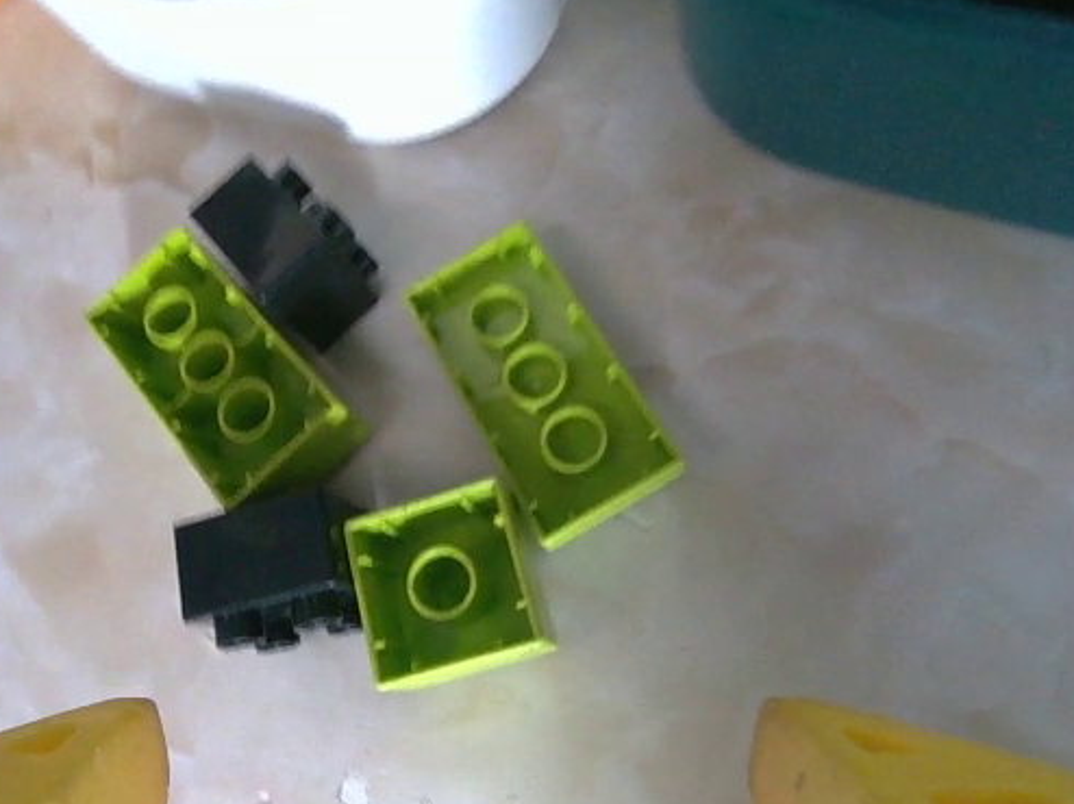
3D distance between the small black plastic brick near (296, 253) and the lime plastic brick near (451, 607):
7.8 cm
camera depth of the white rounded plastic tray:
16.8 cm
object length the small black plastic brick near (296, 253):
4.2 cm
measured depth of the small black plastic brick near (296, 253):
17.6 cm
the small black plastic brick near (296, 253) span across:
2.4 cm
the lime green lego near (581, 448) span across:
3.0 cm
